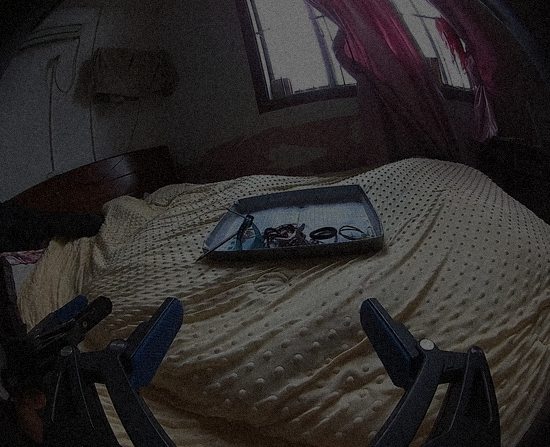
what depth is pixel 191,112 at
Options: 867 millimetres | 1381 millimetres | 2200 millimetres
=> 1381 millimetres
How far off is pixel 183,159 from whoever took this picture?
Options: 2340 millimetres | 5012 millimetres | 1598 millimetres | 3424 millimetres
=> 1598 millimetres
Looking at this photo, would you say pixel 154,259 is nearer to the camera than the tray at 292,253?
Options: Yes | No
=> No
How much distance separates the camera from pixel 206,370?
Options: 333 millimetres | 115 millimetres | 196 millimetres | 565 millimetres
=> 196 millimetres
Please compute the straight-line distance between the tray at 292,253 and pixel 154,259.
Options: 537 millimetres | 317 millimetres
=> 317 millimetres
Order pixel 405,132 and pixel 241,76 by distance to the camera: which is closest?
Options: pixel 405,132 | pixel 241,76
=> pixel 405,132
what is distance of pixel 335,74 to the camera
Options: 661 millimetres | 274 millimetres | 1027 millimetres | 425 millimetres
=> 1027 millimetres
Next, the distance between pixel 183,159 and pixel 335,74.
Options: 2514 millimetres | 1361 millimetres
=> 1361 millimetres
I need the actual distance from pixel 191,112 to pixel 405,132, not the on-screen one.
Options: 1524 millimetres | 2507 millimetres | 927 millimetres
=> 1524 millimetres
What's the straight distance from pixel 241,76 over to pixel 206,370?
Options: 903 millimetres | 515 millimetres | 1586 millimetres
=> 1586 millimetres
